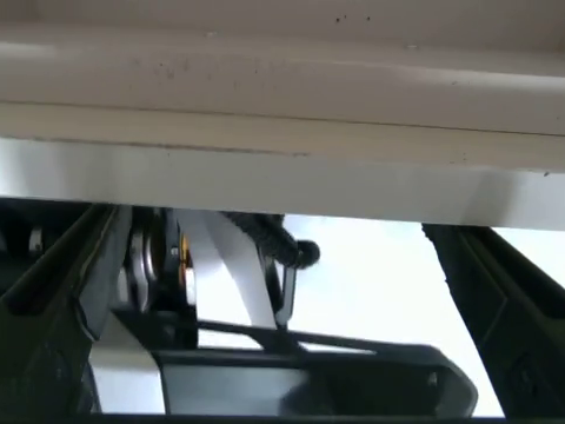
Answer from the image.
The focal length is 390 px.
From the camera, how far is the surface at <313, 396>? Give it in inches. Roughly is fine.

11 inches

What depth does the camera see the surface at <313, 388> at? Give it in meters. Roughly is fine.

0.28 meters

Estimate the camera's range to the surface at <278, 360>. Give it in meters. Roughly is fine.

0.27 meters

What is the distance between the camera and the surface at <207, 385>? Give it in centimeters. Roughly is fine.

28 centimeters

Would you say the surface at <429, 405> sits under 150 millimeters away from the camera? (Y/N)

N

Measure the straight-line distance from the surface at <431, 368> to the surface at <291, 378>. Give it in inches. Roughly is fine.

4 inches

